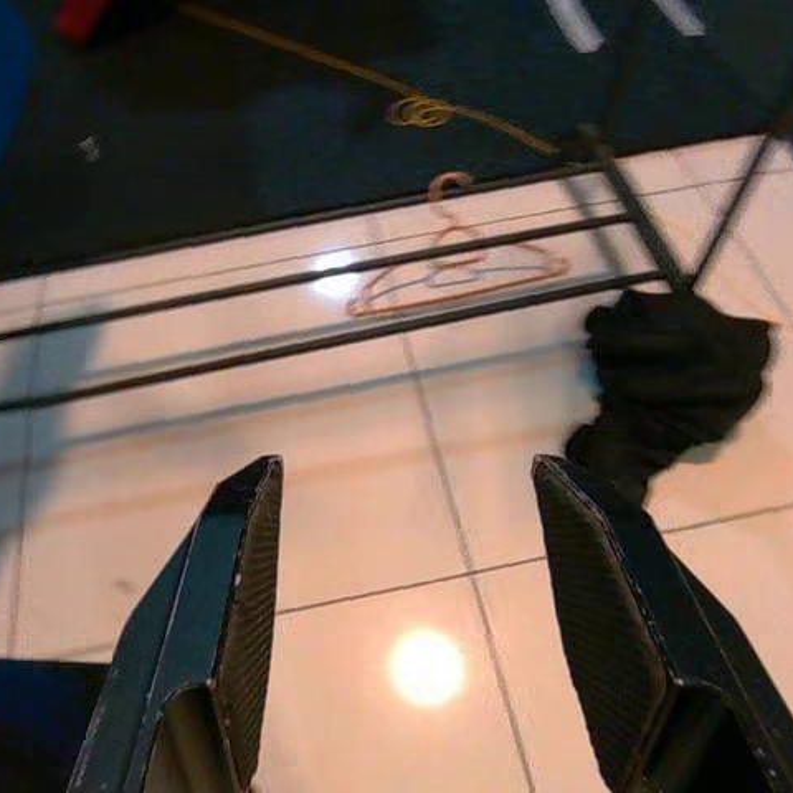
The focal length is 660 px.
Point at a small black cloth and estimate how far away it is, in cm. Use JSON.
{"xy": [678, 364], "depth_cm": 83.6}
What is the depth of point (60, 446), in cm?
91.5
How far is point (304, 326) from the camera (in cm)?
100.7
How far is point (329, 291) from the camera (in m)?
1.037
